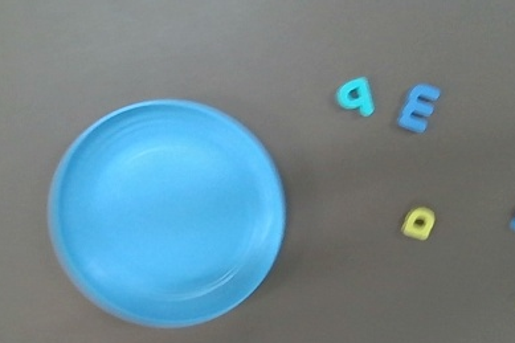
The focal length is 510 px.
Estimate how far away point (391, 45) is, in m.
0.417
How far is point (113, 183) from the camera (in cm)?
44.1
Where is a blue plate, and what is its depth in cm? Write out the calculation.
Position in the image: (166, 211)
Edges: (48, 213), (285, 213)
Span in pixels = 285 − 48 = 237 px
Real span ≈ 19.8 cm
Distance = focal length × real span / span in pixels = 510 × 19.8 / 237 = 42.6 cm
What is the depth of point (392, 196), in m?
0.455
